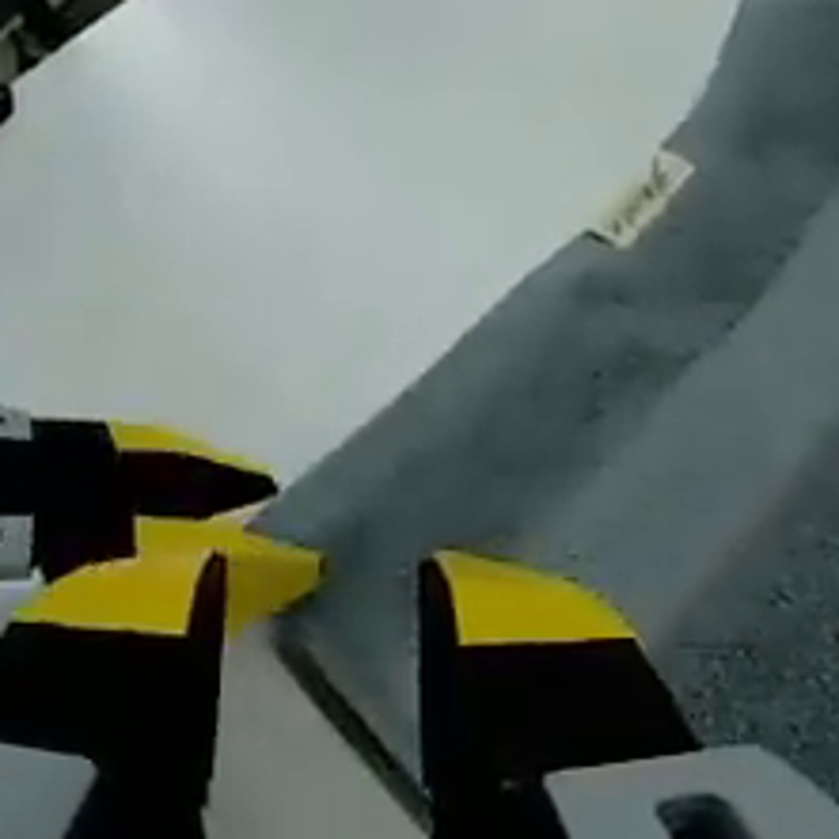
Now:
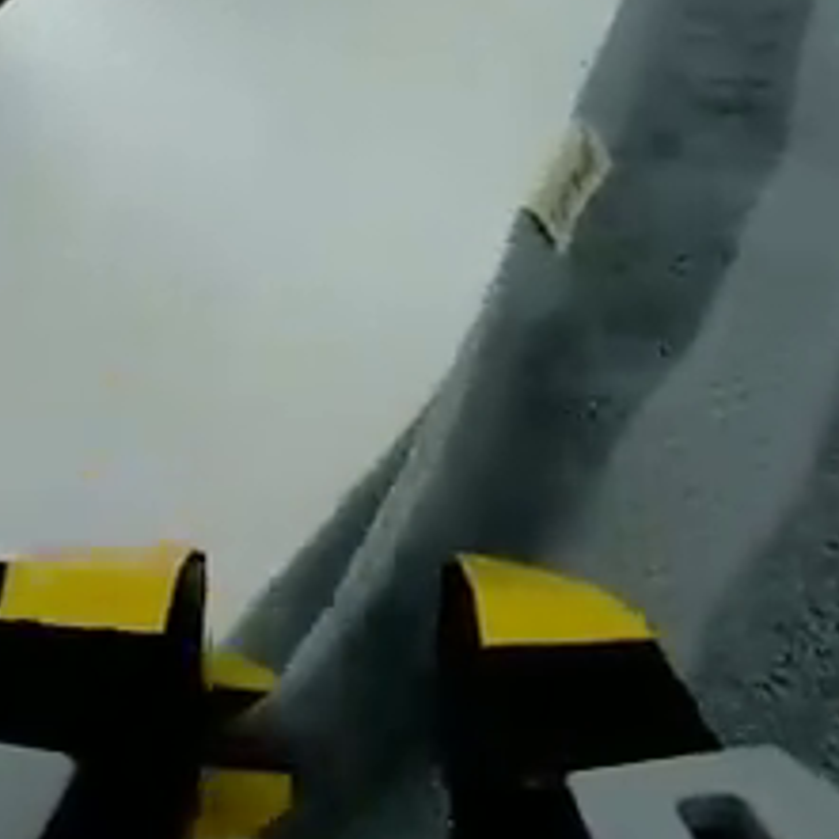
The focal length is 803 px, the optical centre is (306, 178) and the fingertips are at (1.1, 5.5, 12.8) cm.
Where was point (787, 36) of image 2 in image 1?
out of view
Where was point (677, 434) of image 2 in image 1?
[703, 415]
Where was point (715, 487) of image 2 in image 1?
[737, 457]
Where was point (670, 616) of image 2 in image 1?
[673, 564]
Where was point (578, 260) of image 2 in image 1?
[634, 276]
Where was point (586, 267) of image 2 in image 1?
[641, 283]
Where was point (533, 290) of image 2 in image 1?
[587, 296]
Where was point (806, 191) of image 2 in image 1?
out of view
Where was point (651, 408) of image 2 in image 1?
[685, 389]
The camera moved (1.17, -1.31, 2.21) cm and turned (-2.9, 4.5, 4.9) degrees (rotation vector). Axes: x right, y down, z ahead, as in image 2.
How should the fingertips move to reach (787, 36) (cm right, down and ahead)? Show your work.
Match in image 1: out of view, so can't triangulate
Depth: about 19.7 cm
Right of the camera: about 13.7 cm
Down from the camera: about -4.1 cm
Offset = (right, down, depth) - fingertips = (13.7, -4.1, 19.7) - (1.1, 5.5, 12.8) = (12.6, -9.6, 6.9) cm
Would the fingertips close on that exact spot? no
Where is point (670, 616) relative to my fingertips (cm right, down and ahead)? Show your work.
Match in image 1: (673, 564)
Lens distortion: too large to triangulate
Depth: about 13.4 cm
Right of the camera: about 7.4 cm
Down from the camera: about 8.9 cm
Offset = (right, down, depth) - fingertips = (7.4, 8.9, 13.4) - (1.1, 5.5, 12.8) = (6.3, 3.4, 0.6) cm
Would the fingertips close on that exact spot? no
